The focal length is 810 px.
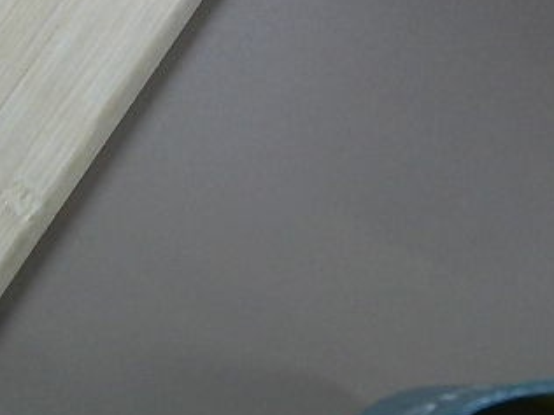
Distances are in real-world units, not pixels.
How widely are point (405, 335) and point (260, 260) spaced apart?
0.07 metres

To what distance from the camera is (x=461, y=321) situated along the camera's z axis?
0.32 meters

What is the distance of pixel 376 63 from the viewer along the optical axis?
0.34 meters

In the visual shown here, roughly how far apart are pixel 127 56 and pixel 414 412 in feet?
0.63

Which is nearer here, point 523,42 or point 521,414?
point 521,414

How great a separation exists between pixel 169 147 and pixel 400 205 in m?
0.10

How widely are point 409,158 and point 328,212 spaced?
4.0 cm

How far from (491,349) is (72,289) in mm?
173

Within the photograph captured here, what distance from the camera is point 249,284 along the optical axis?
1.102 ft

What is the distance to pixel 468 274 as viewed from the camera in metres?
0.33

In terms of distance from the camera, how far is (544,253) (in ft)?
1.06

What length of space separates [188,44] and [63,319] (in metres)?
0.13

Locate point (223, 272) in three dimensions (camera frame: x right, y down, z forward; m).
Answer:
(-0.022, 0.027, 0.338)

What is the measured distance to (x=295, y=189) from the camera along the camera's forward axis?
338 millimetres

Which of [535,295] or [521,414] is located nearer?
[521,414]

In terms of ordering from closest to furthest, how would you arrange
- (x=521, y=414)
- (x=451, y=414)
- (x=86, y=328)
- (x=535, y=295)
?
(x=451, y=414)
(x=521, y=414)
(x=535, y=295)
(x=86, y=328)

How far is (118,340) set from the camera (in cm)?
34.0

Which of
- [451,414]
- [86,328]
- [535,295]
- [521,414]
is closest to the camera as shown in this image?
[451,414]

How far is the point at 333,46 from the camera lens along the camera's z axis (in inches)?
13.50

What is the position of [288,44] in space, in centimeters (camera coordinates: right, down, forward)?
(0.5, -7.0, 34.5)

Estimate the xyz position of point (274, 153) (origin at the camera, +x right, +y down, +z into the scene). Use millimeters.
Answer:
(-1, -23, 341)

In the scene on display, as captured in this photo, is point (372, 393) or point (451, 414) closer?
point (451, 414)

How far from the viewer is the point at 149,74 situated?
349 mm
